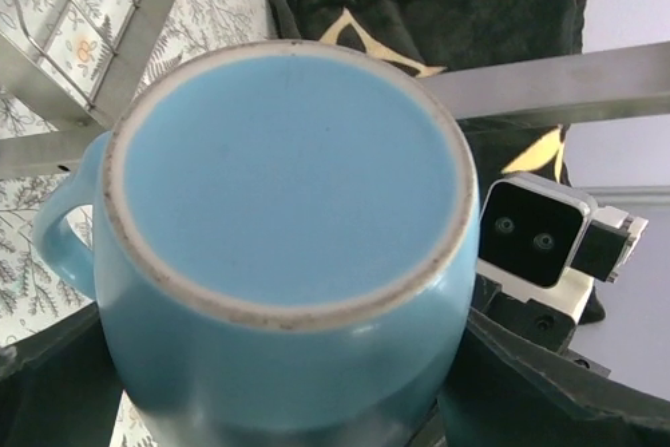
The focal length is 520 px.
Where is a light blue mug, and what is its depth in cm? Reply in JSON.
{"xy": [277, 268], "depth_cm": 7.8}
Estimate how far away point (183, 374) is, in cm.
8.6
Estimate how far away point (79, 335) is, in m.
0.109
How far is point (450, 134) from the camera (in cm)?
9.2
